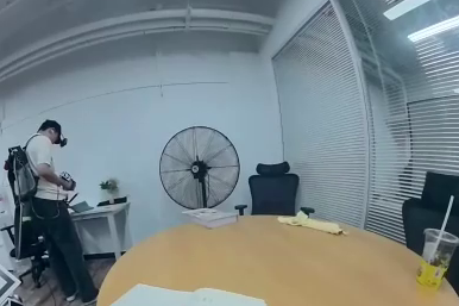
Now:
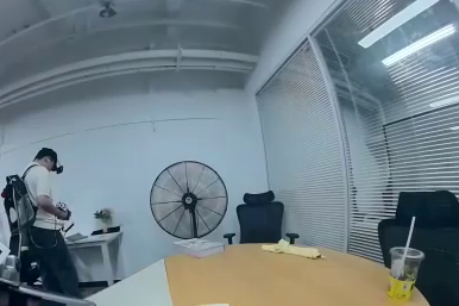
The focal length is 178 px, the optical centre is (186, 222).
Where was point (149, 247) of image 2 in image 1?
[157, 217]
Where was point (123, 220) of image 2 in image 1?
[129, 191]
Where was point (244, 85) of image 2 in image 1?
[259, 48]
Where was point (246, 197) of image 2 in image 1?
[260, 167]
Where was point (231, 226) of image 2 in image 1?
[242, 197]
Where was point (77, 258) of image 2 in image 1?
[84, 230]
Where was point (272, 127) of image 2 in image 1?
[290, 94]
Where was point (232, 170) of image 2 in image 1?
[244, 137]
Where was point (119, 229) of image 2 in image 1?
[126, 199]
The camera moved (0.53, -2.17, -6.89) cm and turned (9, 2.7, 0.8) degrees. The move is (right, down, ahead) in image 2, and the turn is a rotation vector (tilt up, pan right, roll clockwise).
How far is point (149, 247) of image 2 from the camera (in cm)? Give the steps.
In image 1: (157, 217)
Lens distortion: small
Corrected for the turn = (157, 217) rotated by (-9, -2.7, -0.8) degrees = (148, 246)
Shift in x = 148 − 149 = -1 px, too small to triangulate
Depth ≈ 228.3 cm
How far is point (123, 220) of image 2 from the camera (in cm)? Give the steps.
In image 1: (129, 191)
Lens distortion: small
Corrected for the turn = (129, 191) rotated by (-9, -2.7, -0.8) degrees = (120, 220)
Shift in x = 120 − 123 = -3 px, too small to triangulate
Depth ≈ 221.7 cm
